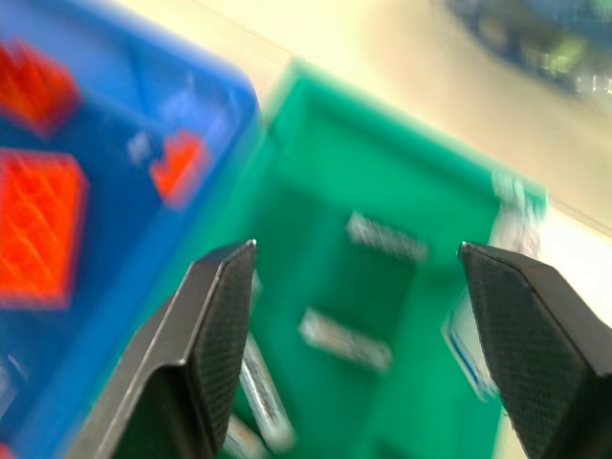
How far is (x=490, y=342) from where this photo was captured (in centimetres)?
8.5

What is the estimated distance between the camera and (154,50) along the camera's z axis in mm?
197

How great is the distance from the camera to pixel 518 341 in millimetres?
72

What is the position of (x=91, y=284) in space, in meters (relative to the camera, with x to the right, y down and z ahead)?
(-0.103, 0.027, 0.184)

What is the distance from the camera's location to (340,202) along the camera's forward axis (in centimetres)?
22.4

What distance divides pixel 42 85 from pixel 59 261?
0.098 m

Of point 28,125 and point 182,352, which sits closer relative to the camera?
point 182,352

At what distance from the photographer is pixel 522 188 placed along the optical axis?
0.171 metres

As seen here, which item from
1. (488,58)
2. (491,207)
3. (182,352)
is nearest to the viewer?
(182,352)

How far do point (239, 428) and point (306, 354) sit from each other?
4.8cm

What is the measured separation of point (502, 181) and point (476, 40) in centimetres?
17.5

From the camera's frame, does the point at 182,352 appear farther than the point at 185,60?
No

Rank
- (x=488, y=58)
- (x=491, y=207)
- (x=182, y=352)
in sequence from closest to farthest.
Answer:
(x=182, y=352) < (x=491, y=207) < (x=488, y=58)

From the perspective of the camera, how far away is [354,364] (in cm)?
20.3

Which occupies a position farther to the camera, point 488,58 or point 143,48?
point 488,58

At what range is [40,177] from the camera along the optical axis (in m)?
0.188

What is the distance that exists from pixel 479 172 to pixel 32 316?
0.217 metres

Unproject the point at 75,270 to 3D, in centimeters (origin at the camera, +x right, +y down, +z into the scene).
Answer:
(-11.1, 2.0, 18.4)

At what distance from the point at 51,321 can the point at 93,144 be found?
0.094 meters

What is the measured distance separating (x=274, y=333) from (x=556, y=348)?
152 millimetres

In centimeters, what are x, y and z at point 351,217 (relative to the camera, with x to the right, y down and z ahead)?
(3.0, -0.7, 22.6)

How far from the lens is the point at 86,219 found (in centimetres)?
19.3

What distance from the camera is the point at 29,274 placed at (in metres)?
0.174
